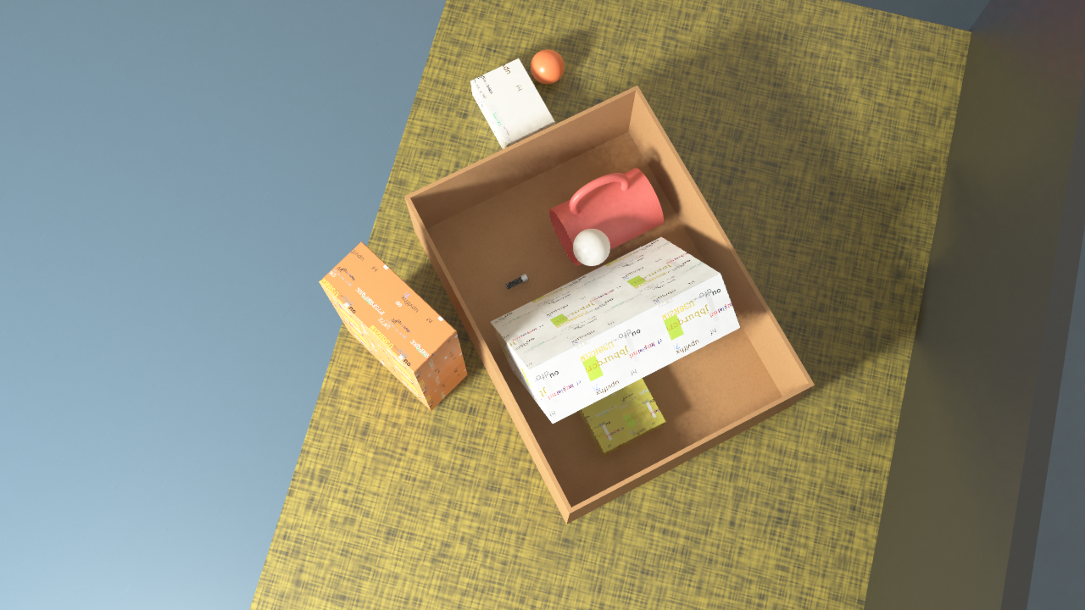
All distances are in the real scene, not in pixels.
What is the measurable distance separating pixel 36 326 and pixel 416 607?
1.241 meters

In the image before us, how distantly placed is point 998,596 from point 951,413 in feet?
0.937

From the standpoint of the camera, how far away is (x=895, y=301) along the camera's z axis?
144.7 cm

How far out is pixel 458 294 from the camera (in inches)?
52.00

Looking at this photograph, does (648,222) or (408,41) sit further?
(408,41)

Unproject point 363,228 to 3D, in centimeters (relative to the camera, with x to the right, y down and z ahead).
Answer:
(-34.4, -14.7, 229.6)

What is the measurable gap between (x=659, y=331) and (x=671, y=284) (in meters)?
0.058

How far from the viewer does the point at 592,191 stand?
1.412 meters

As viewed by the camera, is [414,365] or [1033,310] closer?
[1033,310]

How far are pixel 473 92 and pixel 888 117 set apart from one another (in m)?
0.525

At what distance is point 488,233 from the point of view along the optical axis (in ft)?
4.803

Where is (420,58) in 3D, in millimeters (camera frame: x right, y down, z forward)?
(-245, -494, 2395)

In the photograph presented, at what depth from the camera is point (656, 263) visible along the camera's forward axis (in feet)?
4.451

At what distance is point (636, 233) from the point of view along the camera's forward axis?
1418 millimetres

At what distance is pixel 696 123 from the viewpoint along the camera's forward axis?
59.39 inches

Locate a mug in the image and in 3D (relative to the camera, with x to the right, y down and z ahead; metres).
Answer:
[609, 210], at (0.077, -0.110, 1.394)

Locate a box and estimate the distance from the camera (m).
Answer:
(511, 103), 1.471 m

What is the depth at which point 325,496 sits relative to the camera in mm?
1379

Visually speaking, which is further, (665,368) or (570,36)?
(570,36)
